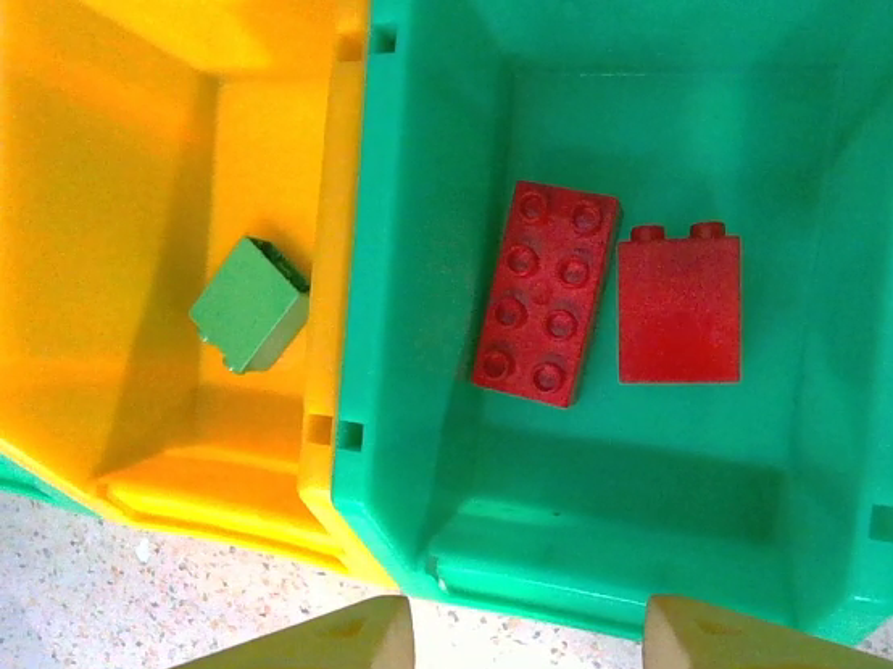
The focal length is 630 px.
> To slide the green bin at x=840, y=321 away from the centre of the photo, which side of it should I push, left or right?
left
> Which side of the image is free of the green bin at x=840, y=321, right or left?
left
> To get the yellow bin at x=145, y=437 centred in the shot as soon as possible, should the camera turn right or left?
left
